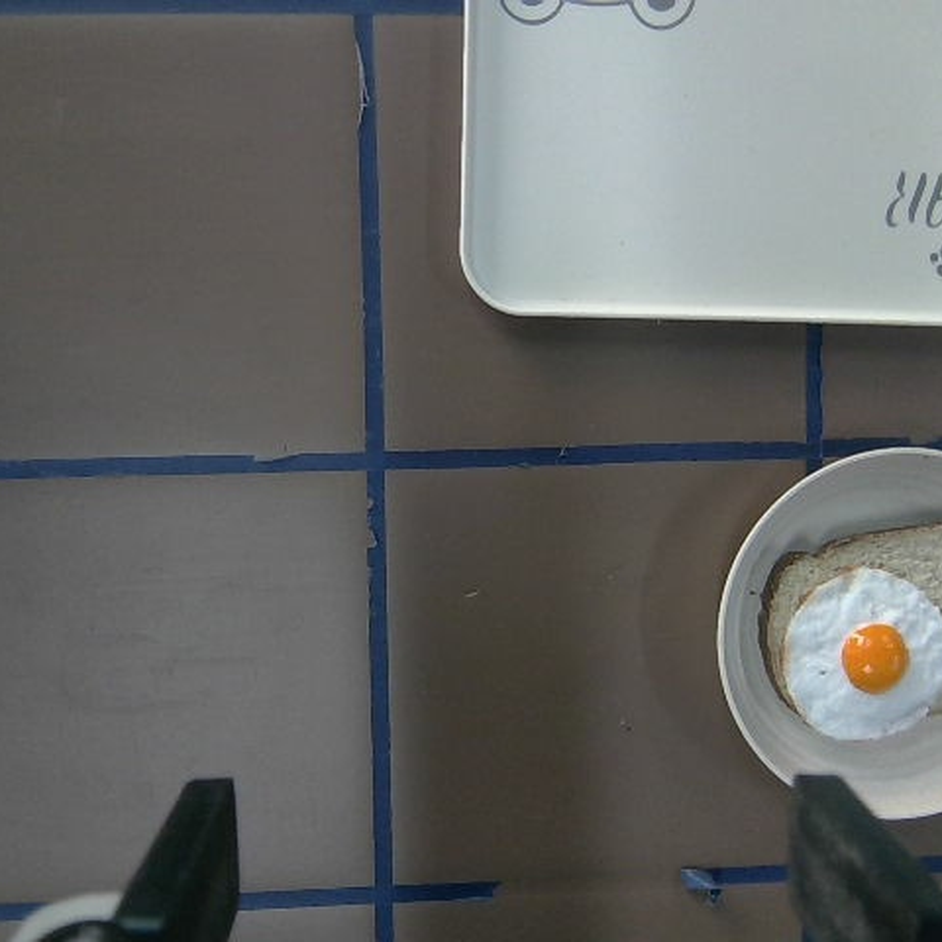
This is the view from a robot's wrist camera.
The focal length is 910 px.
Which way is the fried egg from the fingertips, left or right, and how far in inches?
right 8.2 in
If the hand keeps moving straight where it points, how far until the fingertips are level with the fried egg in inches?
12.1 in
